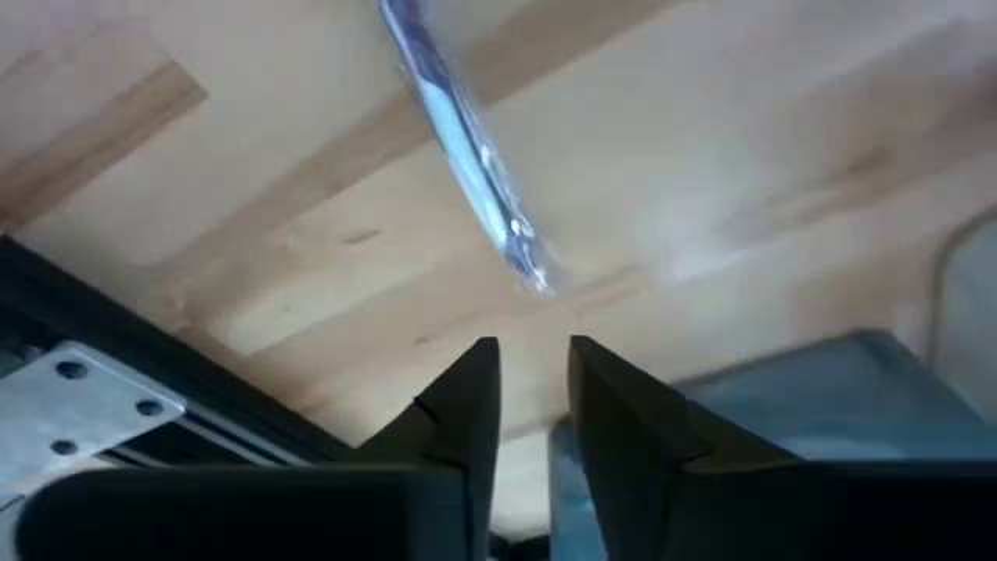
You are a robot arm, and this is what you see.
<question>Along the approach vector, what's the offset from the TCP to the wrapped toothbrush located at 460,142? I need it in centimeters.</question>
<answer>5.7 centimeters</answer>
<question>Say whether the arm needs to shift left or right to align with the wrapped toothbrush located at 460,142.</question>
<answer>left</answer>
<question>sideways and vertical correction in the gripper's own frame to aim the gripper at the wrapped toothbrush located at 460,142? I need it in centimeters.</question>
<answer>left by 2.1 centimeters; up by 4.0 centimeters</answer>
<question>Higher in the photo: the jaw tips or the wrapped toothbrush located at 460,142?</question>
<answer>the wrapped toothbrush located at 460,142</answer>
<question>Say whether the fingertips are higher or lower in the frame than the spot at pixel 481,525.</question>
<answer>higher</answer>
